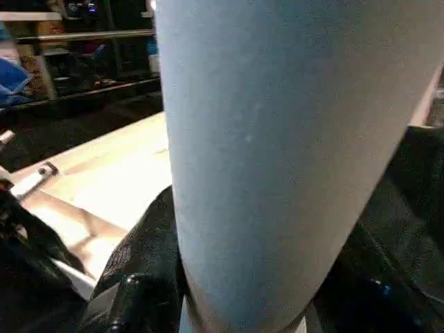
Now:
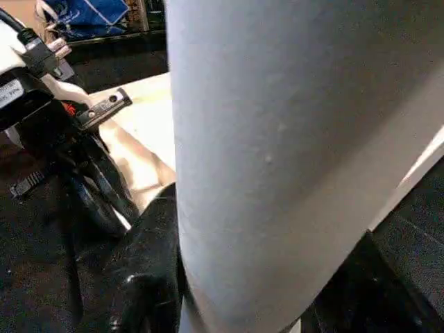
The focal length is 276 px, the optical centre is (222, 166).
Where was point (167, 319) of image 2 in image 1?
on the gripper
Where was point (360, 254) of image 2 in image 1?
on the gripper
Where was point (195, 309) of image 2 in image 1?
on the gripper
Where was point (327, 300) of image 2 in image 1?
on the gripper
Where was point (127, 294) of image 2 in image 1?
on the gripper
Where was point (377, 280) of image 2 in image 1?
on the gripper
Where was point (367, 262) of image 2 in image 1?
on the gripper
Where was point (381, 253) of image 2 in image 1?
on the gripper
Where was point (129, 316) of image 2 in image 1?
on the gripper
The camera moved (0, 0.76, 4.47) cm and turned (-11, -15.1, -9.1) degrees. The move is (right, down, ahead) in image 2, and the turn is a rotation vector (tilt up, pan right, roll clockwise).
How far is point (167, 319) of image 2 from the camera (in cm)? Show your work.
Same point in image 1: it moves with the camera, so can't triangulate
Estimated depth ≈ 6.2 cm
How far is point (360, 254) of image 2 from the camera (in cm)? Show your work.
Same point in image 1: it moves with the camera, so can't triangulate
Estimated depth ≈ 6.7 cm
